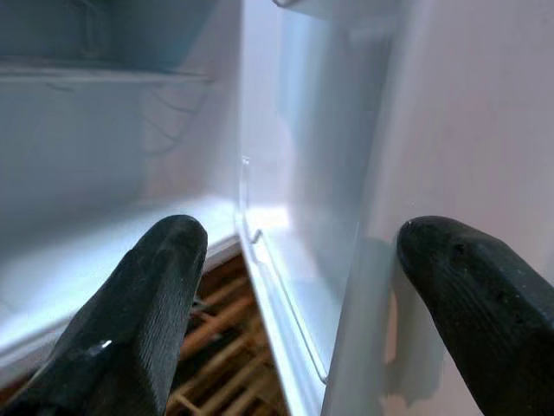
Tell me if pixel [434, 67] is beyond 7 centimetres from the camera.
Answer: yep
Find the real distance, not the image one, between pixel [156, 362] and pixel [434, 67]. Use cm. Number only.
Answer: 9.4
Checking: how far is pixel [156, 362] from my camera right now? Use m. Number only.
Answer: 0.064
